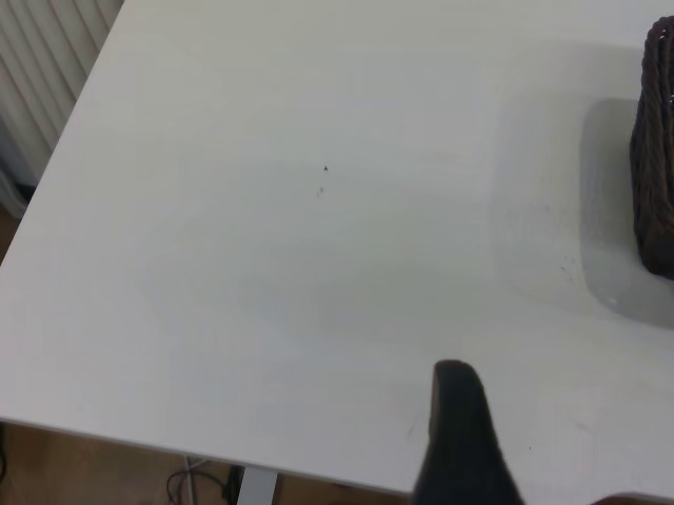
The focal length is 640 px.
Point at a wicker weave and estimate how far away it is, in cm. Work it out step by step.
Pixel: (651, 146)
Opposite edges: (651, 29), (651, 271)
Size in the image = 271 - 29 = 242 px
Actual size ~ 16.9 cm
Distance = focal length * actual size / size in the image = 640 * 16.9 / 242 = 44.7 cm
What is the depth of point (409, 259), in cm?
47.0
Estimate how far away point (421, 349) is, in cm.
43.8
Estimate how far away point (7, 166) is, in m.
0.971
